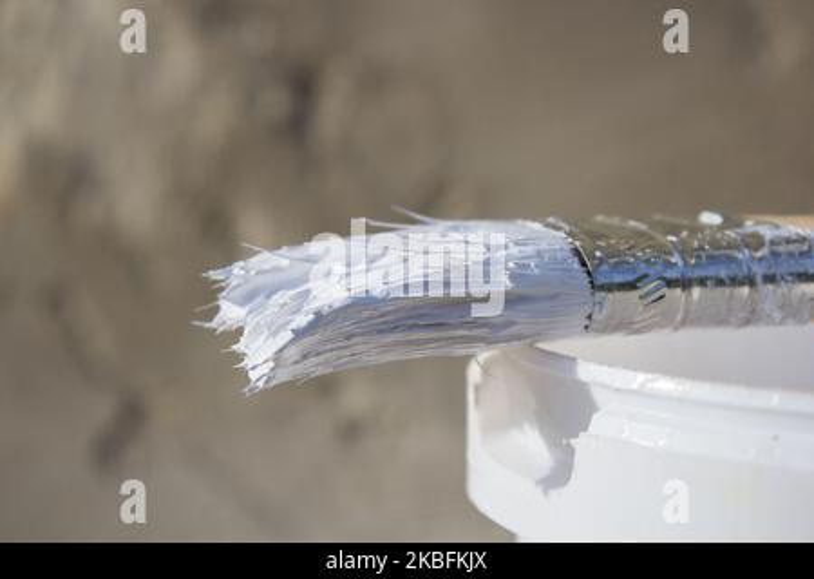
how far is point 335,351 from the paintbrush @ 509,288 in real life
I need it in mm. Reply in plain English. Measured point to point, the paintbrush @ 509,288 and point 335,351 are 32 mm apart.
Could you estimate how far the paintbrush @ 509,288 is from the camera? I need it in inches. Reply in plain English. In camera coordinates, the paintbrush @ 509,288 has a depth of 11.6 in.
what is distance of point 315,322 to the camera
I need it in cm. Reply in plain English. From the lens, point 315,322 is about 28.1 cm away.
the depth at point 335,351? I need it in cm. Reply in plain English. Along the camera's viewing axis, point 335,351 is 28.9 cm out.
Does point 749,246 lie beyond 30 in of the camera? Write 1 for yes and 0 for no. 0
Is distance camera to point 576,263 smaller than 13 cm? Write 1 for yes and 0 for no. 0
